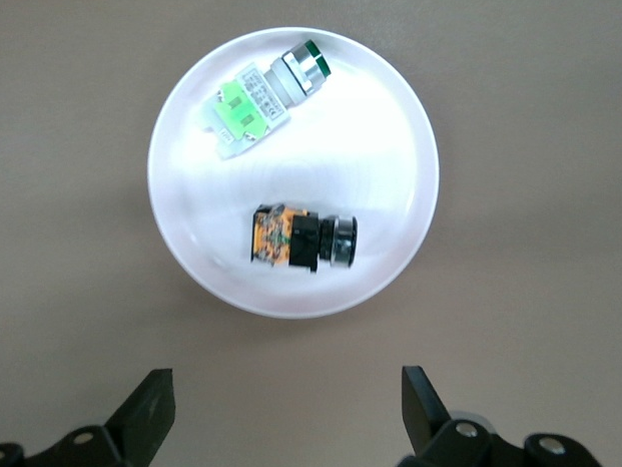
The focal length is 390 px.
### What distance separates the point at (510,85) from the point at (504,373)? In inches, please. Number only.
8.7

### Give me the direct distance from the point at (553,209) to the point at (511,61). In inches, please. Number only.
4.2

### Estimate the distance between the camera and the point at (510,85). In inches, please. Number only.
9.8

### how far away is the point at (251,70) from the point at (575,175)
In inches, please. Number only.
9.0

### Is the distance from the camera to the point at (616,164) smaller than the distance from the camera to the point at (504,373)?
Yep.

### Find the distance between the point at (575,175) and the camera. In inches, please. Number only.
10.5

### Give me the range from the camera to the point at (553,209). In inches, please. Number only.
10.8

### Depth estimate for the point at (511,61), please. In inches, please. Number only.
9.7

